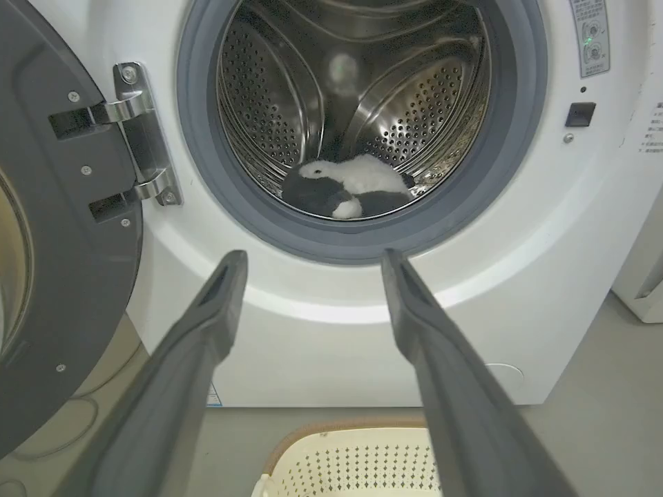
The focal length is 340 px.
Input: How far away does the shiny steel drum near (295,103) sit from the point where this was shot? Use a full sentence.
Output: Looking through the camera, the shiny steel drum near (295,103) is about 25.9 inches away.
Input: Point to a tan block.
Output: I can't spot any tan block.
